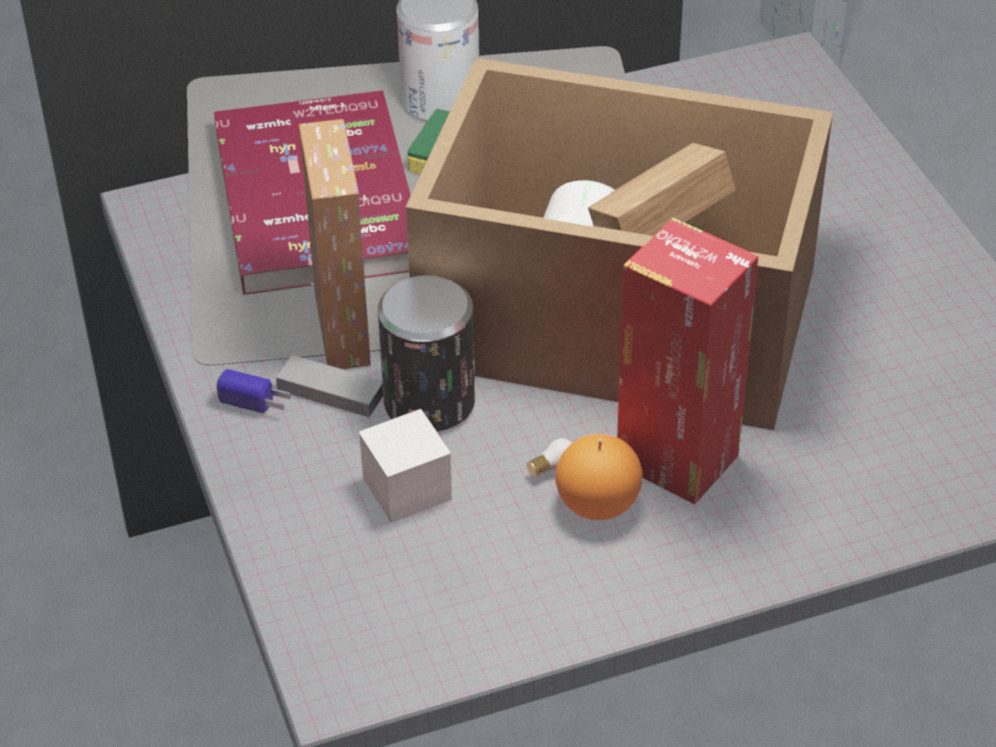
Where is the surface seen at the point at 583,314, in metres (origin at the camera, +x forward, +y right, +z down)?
(1.660, 0.067, -0.046)

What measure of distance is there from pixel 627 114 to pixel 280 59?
0.64m

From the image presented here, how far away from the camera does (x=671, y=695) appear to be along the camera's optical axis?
2503 mm

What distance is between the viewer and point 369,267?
1823mm

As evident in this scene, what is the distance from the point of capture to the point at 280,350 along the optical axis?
1.76 metres

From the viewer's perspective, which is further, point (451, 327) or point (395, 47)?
point (395, 47)

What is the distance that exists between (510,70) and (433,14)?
19.2 cm

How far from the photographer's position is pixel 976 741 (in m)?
2.45

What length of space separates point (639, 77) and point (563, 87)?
299 mm

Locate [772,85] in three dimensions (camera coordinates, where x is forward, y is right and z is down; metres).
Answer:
(2.022, 0.262, -0.275)

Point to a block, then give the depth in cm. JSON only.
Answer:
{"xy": [666, 192], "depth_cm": 167.3}

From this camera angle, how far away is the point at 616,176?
1.80m

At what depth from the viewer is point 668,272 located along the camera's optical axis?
59.61 inches

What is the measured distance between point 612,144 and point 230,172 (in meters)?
0.36

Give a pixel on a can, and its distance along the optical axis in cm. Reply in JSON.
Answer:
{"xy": [427, 350], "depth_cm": 162.6}

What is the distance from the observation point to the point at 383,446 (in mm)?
1613

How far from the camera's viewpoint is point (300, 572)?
1592mm

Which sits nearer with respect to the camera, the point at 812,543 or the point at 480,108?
the point at 812,543

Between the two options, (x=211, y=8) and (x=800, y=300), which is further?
(x=211, y=8)
